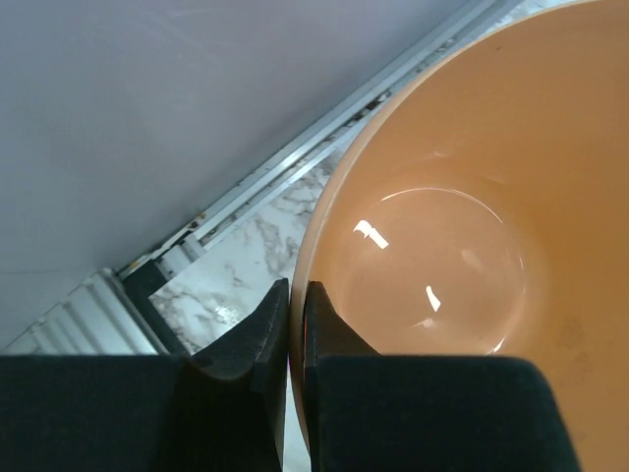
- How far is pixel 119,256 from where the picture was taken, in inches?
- 15.3 inches
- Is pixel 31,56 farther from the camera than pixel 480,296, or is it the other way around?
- pixel 480,296
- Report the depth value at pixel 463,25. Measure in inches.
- 16.6 inches
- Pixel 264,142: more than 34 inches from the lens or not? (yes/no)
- no
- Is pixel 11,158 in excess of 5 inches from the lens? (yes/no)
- yes
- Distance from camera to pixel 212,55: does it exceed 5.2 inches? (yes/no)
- yes
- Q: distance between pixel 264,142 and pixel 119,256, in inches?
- 7.4 inches
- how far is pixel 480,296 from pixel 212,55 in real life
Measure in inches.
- 8.5 inches
